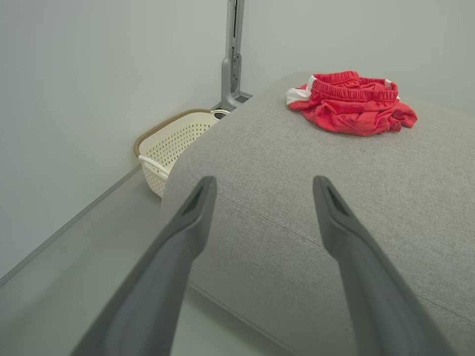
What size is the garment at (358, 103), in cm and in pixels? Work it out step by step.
Actual span ≈ 20.7 cm
Edges: (286, 93), (413, 111)
Apparent span = √((413 − 286)² + (111 − 93)²) = 128 px
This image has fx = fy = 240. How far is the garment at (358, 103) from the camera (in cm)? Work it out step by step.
Distance = focal length × actual span ÷ apparent span = 240 × 20.7 ÷ 128 = 38.8 cm
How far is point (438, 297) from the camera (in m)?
0.227
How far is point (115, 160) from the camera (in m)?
0.579
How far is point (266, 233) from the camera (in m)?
0.277
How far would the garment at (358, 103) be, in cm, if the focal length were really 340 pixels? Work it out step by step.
Distance = focal length × actual span ÷ apparent span = 340 × 20.7 ÷ 128 = 55.0 cm
